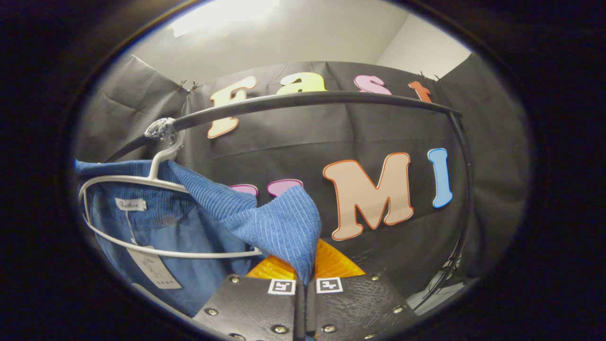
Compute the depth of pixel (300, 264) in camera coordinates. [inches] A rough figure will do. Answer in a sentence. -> The camera is separated from pixel (300, 264) by 3 inches.
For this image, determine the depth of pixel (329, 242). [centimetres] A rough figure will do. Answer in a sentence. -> From the viewpoint of this photo, pixel (329, 242) is 48 centimetres away.
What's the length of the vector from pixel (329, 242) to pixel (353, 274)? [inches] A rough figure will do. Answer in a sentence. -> Taking depth into account, pixel (329, 242) and pixel (353, 274) are 18 inches apart.
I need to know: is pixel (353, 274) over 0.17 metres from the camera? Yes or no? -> no
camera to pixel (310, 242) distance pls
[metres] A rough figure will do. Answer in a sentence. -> Pixel (310, 242) sits 0.10 metres from the camera.
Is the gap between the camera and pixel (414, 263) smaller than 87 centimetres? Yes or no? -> yes
